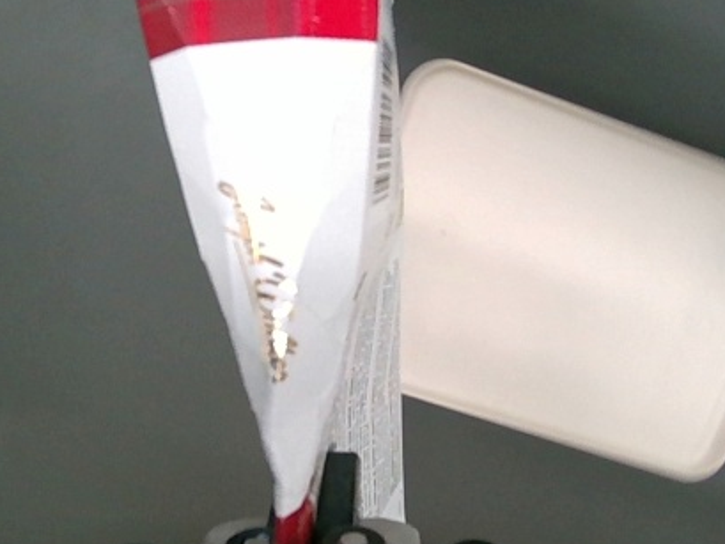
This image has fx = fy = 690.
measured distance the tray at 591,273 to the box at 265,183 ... 0.507 m
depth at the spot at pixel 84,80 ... 0.519 m
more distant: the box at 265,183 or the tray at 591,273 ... the tray
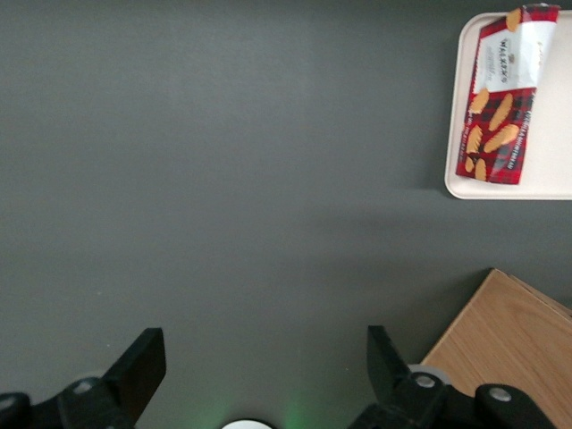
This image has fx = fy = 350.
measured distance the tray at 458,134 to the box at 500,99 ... 0.085 m
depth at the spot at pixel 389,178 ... 0.559 m
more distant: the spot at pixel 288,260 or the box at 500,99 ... the spot at pixel 288,260
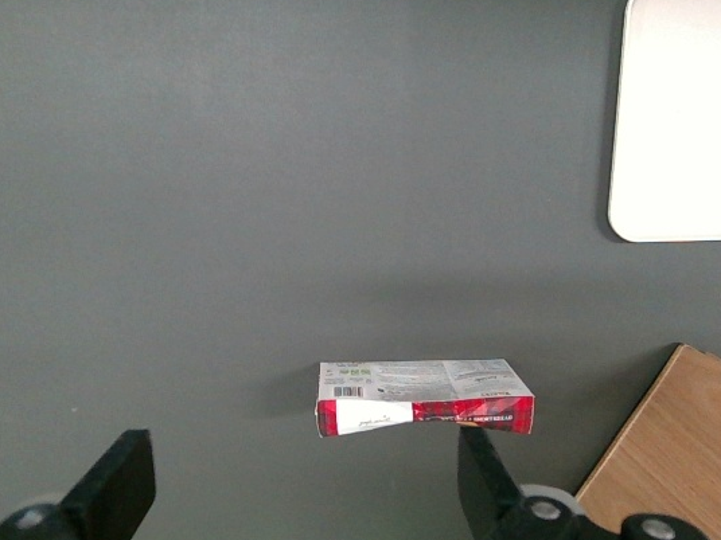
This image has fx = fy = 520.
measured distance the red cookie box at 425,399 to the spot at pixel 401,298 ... 0.121 m
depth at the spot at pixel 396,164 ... 0.552 m
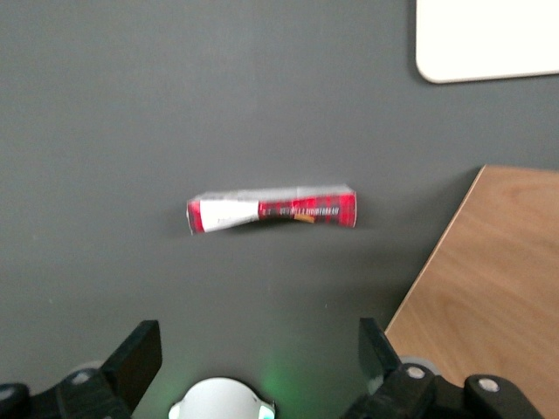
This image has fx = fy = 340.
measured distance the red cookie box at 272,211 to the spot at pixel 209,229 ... 0.084 m
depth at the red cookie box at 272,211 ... 0.413 m
